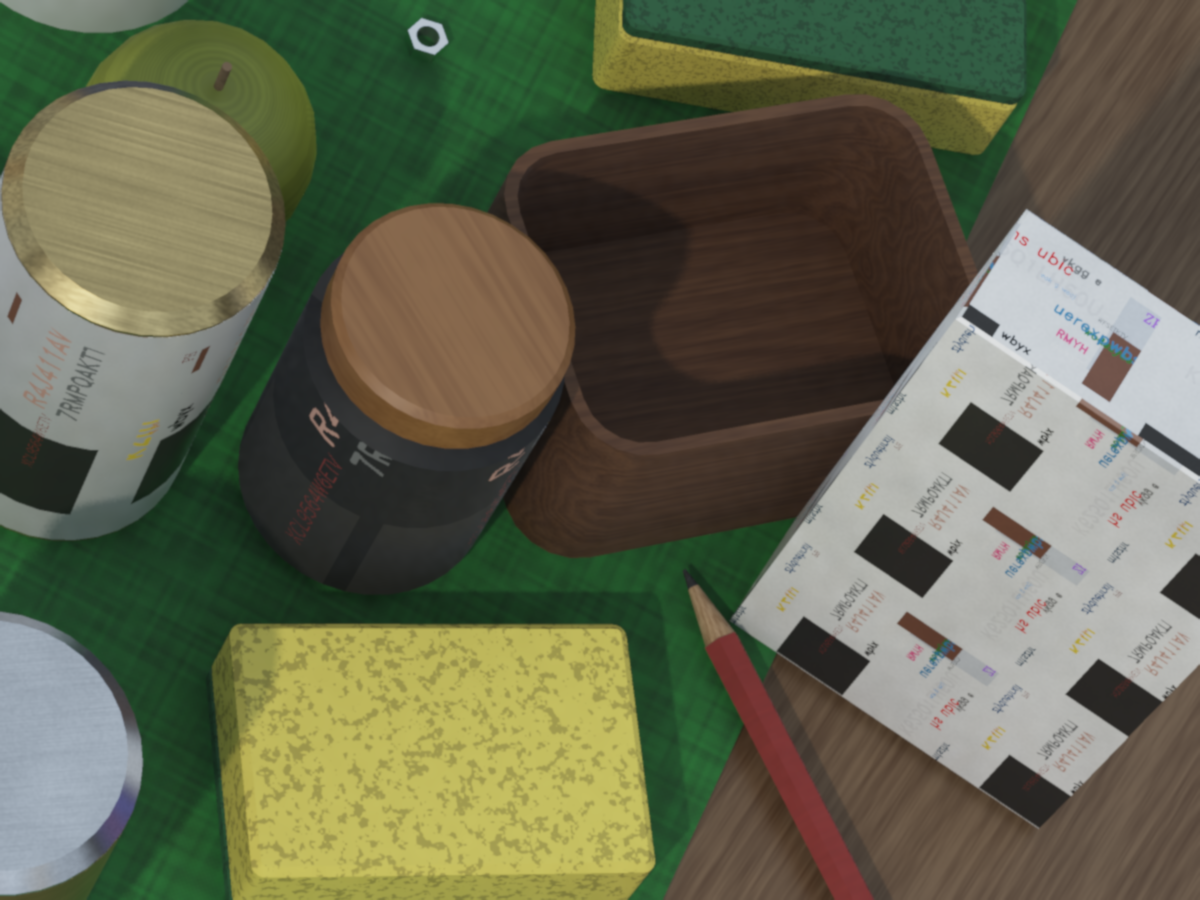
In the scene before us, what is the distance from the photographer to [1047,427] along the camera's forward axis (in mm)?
1144

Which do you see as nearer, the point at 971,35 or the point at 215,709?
the point at 215,709

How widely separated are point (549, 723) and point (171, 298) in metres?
0.155

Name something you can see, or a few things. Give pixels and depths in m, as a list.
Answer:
- jar [407,399]: 1.168 m
- nut [427,31]: 1.329 m

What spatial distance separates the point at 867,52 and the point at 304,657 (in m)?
0.240

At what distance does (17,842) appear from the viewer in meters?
1.070

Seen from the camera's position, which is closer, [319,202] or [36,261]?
[36,261]

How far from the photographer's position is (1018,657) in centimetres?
122.3

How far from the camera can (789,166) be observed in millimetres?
1307

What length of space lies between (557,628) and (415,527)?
46 millimetres

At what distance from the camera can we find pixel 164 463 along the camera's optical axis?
1.213 metres

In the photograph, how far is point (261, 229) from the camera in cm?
115.1

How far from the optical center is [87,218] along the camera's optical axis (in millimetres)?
1139

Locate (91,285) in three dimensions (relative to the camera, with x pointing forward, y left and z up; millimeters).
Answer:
(1132, 115, 37)

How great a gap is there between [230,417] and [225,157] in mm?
125

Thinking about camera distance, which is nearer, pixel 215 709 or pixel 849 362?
pixel 215 709

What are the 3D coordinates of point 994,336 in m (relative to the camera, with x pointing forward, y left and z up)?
(1.131, -0.089, 0.026)

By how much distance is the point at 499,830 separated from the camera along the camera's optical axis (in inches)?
47.36
